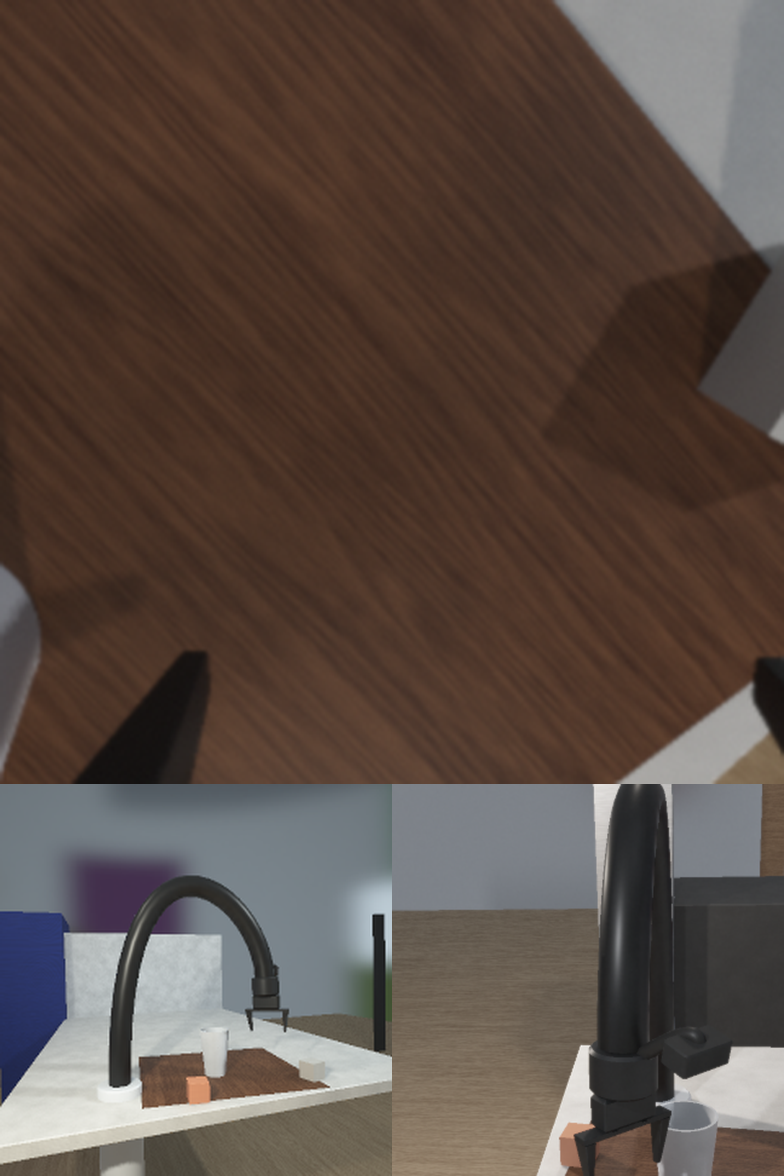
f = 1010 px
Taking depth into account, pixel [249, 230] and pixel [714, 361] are 11.3 centimetres apart.
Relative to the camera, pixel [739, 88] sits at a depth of 23.0 centimetres.
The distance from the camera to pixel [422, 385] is 24.0 centimetres.
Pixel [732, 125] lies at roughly 23.2 centimetres from the camera.
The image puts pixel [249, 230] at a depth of 22.9 centimetres.
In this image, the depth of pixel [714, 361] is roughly 24.4 centimetres.
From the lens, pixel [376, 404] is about 24.1 centimetres away.
